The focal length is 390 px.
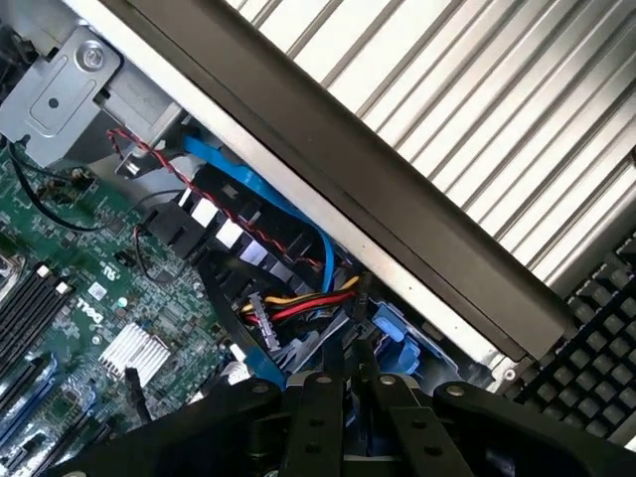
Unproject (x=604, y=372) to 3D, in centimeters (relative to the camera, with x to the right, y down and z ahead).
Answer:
(23.7, 10.7, 32.0)

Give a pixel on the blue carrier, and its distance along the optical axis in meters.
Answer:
(390, 326), 0.188 meters

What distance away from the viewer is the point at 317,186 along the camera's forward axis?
174mm

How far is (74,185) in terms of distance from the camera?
314 millimetres

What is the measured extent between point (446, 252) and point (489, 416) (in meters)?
0.09

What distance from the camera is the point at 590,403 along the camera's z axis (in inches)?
12.71

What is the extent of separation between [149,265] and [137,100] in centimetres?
14.4

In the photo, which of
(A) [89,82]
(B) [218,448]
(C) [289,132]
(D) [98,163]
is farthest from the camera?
(D) [98,163]

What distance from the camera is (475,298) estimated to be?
175mm

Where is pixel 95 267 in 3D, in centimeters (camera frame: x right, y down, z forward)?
(-19.1, 2.2, 33.4)

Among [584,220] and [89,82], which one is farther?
[584,220]

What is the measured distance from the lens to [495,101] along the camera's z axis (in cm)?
34.1

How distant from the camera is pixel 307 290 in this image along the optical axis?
0.25 metres

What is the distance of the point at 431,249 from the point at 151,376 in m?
0.27

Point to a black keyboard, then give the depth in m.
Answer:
(597,358), 0.318 m

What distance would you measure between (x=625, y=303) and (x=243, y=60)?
1.120 feet

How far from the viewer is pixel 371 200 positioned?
17.3cm

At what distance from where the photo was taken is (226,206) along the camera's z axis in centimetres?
24.3

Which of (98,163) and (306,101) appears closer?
(306,101)
